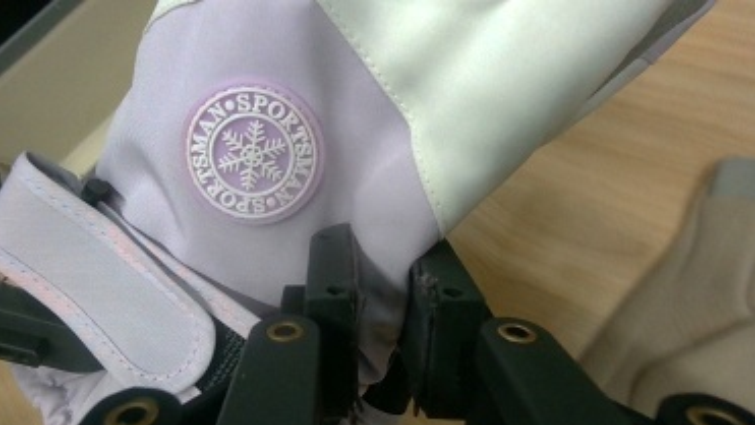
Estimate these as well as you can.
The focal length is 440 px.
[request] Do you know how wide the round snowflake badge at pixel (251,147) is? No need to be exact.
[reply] 3cm
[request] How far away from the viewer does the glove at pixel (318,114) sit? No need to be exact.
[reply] 9cm
